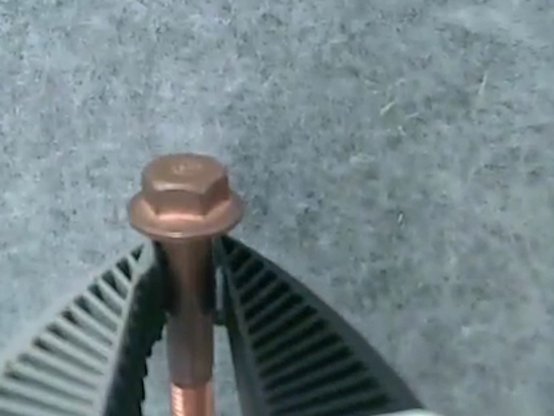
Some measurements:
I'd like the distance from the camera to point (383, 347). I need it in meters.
0.180 meters.
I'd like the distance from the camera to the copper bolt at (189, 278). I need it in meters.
0.115 meters.
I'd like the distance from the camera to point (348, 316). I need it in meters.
0.181 meters.
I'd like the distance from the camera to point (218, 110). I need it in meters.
0.189 meters.
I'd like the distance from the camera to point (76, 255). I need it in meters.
0.170 meters.
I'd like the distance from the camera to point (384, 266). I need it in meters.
0.186 meters.
